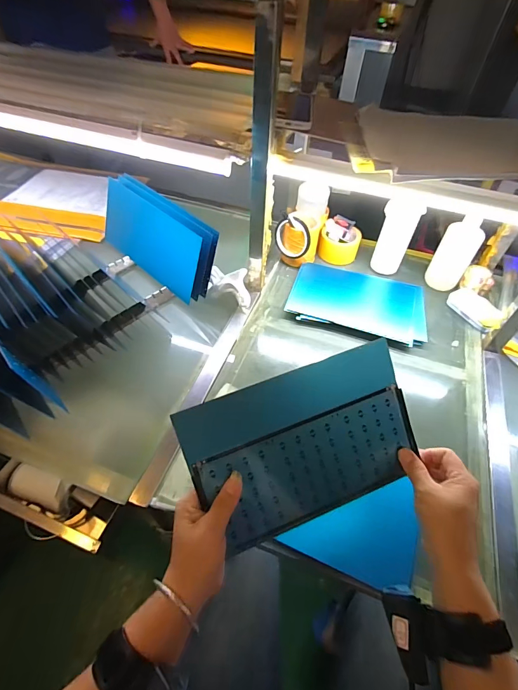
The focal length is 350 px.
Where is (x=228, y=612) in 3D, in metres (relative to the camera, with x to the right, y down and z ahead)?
(-0.046, 0.402, 0.532)

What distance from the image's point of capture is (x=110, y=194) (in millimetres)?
786

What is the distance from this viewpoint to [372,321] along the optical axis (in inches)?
30.97

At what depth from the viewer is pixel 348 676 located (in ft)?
1.721

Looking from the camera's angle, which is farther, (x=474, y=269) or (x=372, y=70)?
(x=372, y=70)

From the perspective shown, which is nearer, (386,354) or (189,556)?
(189,556)

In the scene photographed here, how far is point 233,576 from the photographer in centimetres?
56.2

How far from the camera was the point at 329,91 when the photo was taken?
147.1 centimetres

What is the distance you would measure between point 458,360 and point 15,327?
784 mm

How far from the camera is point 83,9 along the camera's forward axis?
4.925 ft

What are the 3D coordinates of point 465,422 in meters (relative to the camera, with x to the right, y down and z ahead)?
(0.360, 0.135, 0.617)

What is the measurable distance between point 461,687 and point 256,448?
26.6 centimetres

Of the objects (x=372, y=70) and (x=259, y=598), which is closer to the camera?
(x=259, y=598)

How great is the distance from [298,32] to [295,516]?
810mm

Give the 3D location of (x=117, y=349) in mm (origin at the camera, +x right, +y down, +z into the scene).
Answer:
(-259, 8, 650)

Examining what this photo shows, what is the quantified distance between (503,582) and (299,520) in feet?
0.994

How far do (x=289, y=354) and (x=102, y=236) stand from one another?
21.75 inches

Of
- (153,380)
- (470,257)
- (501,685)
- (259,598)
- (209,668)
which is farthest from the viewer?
(470,257)

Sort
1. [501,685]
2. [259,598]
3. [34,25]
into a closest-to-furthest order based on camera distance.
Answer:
[501,685]
[259,598]
[34,25]

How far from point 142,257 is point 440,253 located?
671 mm

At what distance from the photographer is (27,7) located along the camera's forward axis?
58.03 inches

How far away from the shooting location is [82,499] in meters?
0.568

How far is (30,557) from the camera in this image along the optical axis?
1066 mm
